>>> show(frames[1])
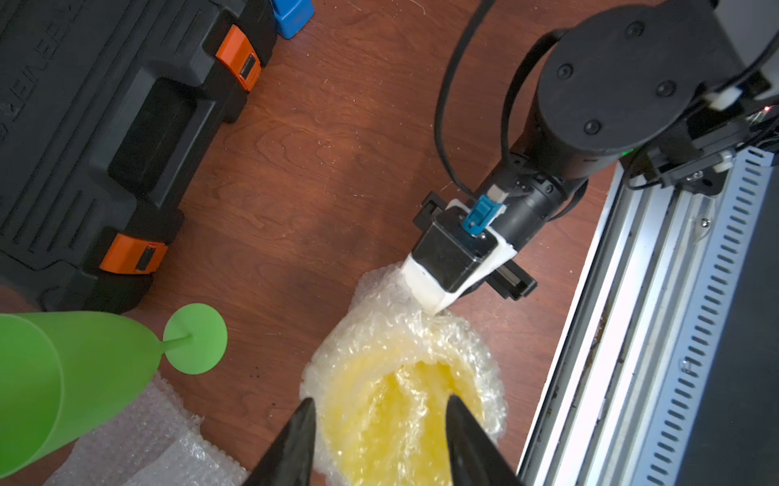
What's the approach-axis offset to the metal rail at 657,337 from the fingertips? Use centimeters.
That'd be 15.8cm.
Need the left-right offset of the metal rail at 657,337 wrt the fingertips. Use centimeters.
About 29.5cm right, I think.
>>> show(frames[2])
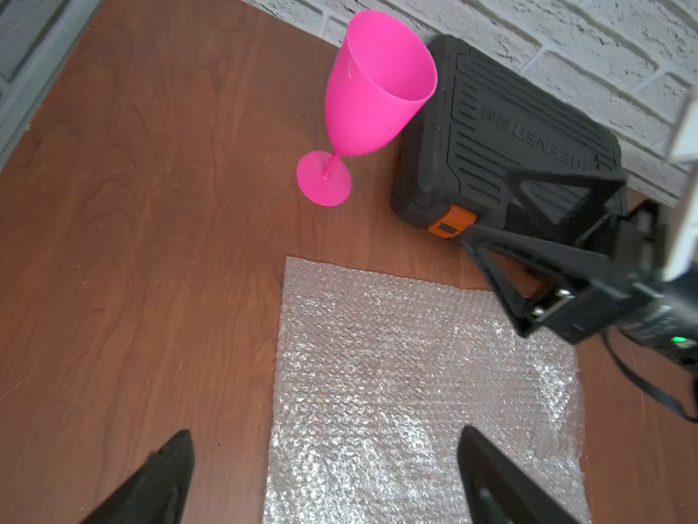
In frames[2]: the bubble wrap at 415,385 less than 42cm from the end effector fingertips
yep
